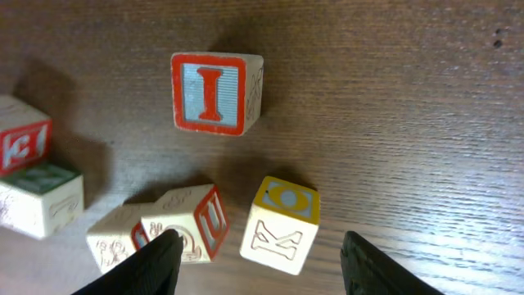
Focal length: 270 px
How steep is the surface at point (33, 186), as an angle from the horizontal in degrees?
88
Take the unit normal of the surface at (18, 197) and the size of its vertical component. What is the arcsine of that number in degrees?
87
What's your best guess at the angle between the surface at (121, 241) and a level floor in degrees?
5
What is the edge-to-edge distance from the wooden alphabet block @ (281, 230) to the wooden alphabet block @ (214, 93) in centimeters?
3.0
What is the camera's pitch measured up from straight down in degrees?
23
